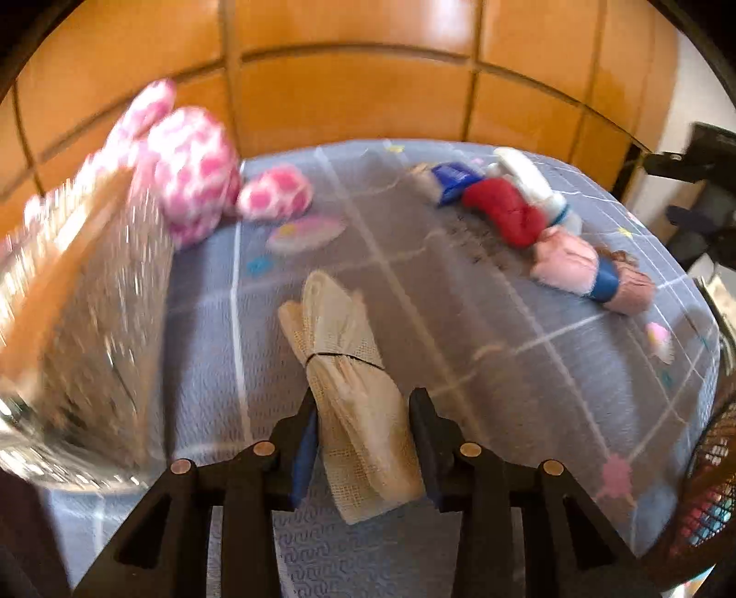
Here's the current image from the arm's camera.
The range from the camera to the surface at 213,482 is 2.5 inches.
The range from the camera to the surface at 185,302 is 6.6 inches.
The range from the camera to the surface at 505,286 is 7.5 inches.
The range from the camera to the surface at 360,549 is 3.6 inches.
